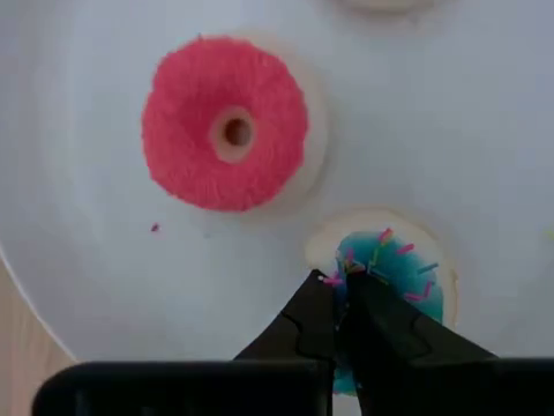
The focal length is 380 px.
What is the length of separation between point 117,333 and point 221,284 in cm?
3.6

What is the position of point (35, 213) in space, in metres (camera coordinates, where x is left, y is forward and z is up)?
(0.074, 0.118, -0.002)

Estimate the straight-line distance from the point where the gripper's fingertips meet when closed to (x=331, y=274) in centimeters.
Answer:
1.1

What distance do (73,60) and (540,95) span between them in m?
0.13

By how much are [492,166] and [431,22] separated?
4.2cm

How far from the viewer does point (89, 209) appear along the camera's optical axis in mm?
120

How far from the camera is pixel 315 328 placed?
6.8 centimetres

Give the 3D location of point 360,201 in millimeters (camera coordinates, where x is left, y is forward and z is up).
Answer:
(-24, 106, 2)

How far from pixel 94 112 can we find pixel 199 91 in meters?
0.04

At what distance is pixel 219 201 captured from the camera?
0.10m

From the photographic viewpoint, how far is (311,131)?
0.342ft

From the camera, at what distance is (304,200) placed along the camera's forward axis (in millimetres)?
109

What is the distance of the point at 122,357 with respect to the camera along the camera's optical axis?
118mm

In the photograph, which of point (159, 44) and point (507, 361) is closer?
point (507, 361)

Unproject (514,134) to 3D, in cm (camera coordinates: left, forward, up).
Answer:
(-6.4, 9.7, 2.0)

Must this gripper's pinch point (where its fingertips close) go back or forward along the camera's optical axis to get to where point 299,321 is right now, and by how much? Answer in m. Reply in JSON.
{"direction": "back", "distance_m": 0.037}

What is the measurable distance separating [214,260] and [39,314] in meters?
0.06

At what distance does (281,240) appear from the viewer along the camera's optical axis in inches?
4.35

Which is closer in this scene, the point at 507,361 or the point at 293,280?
the point at 507,361

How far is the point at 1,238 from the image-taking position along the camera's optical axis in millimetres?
117

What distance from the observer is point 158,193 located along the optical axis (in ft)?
0.38

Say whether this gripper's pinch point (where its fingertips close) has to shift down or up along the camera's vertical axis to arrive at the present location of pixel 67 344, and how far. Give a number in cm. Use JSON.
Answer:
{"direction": "down", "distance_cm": 2.2}

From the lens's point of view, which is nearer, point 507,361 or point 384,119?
point 507,361

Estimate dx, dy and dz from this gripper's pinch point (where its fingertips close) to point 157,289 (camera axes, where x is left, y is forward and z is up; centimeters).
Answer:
(5.3, 0.8, -0.5)
